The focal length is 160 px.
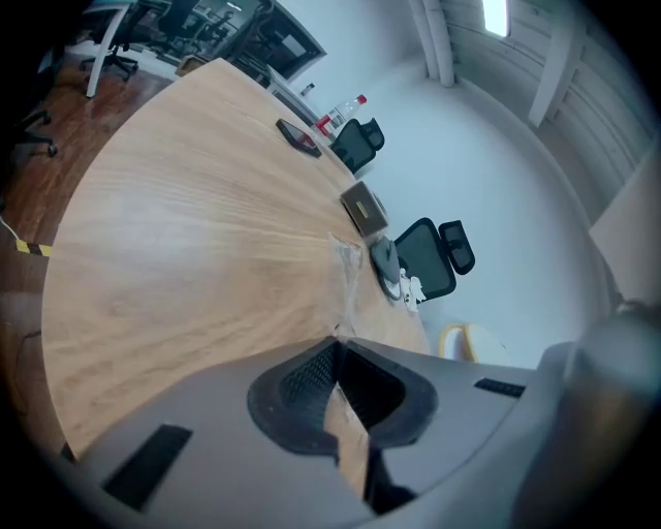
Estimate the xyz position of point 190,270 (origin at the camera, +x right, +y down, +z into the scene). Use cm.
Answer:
(-7.6, 0.4, 6.7)

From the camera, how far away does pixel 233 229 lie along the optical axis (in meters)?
0.100

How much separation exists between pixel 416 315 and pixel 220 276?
25.74 inches

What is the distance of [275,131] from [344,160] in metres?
1.325

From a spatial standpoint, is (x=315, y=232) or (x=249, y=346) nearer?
(x=249, y=346)

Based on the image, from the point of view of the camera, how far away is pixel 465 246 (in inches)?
31.99

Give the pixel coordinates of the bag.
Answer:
(344,272)

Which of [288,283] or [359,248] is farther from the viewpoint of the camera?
[359,248]

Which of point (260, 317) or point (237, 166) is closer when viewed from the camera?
point (260, 317)

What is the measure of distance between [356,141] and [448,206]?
3.376 feet

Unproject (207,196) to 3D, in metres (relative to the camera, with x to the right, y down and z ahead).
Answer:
(-0.090, -0.047, 0.089)

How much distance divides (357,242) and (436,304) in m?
1.322

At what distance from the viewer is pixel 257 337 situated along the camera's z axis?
3.29 inches

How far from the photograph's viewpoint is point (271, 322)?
95 millimetres

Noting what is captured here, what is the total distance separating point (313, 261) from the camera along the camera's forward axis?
16.5 centimetres

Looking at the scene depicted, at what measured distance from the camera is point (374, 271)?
0.328 metres

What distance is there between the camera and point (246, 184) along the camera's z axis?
0.127 m

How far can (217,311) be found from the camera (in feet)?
0.233
